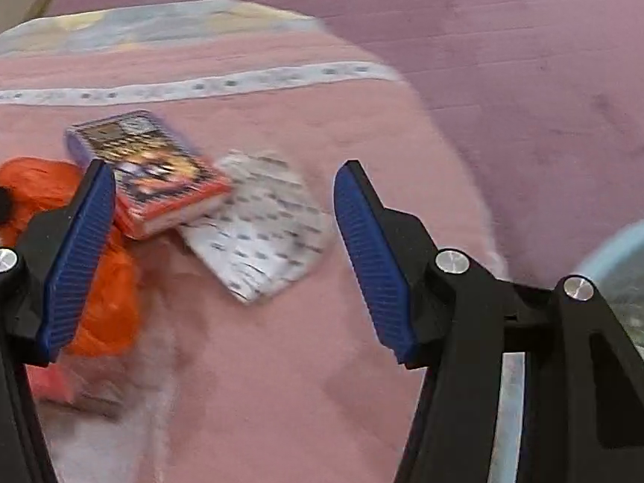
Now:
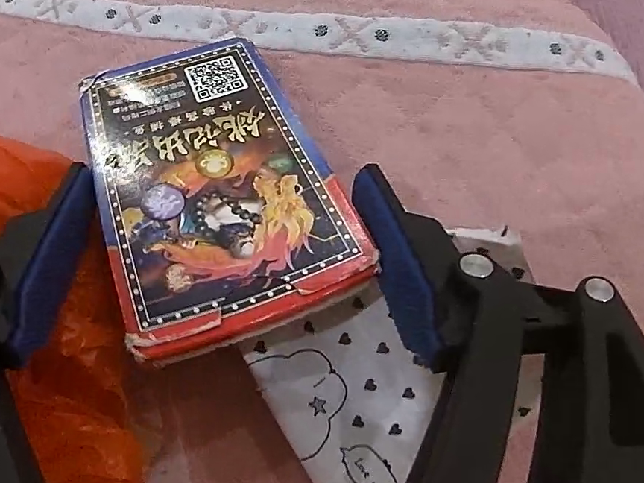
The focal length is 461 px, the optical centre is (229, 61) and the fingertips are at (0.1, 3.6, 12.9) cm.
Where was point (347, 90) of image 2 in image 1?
[215, 112]
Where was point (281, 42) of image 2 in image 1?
[180, 95]
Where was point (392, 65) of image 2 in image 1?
[237, 97]
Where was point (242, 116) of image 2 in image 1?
[153, 138]
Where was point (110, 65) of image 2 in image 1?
[84, 122]
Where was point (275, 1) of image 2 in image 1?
[175, 76]
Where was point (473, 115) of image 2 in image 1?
[282, 112]
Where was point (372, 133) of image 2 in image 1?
[229, 129]
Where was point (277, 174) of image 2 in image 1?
[176, 156]
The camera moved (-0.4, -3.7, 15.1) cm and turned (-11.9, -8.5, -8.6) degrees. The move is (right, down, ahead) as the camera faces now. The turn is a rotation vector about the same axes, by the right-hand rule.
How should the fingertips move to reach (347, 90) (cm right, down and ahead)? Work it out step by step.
Same point in image 1: (215, 112)
Lens distortion: small
Without the rotation = (215, 112) rotated by (11.9, 8.5, 8.6) degrees = (283, 19)
Shift in y = 19 − 90 = -71 px
Pixels from centre = 19 − 61 = -42 px
Depth = (focal length × move down − pixels from centre × move ahead) / shift = (461 × (-3.7) − (-42) × 15.1) / (-71) = (-1705.7 − (-634.2)) / (-71) = -1071.5 / (-71) = 15.1 cm
Right of the camera = (x − centre x) × depth / focal length = (347 − 229) × 15.1 / 461 = 3.9 cm
Down from the camera = (y − centre y) × depth / focal length = (90 − 61) × 15.1 / 461 = 0.9 cm
From the fingertips = (right, down, depth) − fingertips = (3.9, 0.9, 15.1) − (0.1, 3.6, 12.9) = (3.8, -2.7, 2.2) cm
Between the fingers? no
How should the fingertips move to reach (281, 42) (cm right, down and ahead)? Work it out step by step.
Same point in image 1: (180, 95)
Lens distortion: small
Without the rotation = (180, 95) rotated by (11.9, 8.5, 8.6) degrees = (251, -4)
Shift in y = -4 − 42 = -46 px
Pixels from centre = -4 − 61 = -65 px
Depth = (focal length × move down − pixels from centre × move ahead) / shift = (461 × (-3.7) − (-65) × 15.1) / (-46) = (-1705.7 − (-981.5)) / (-46) = -724.2 / (-46) = 15.7 cm
Right of the camera = (x − centre x) × depth / focal length = (281 − 229) × 15.7 / 461 = 1.8 cm
Down from the camera = (y − centre y) × depth / focal length = (42 − 61) × 15.7 / 461 = -0.6 cm
From the fingertips = (right, down, depth) − fingertips = (1.8, -0.6, 15.7) − (0.1, 3.6, 12.9) = (1.7, -4.2, 2.8) cm
Between the fingers? no
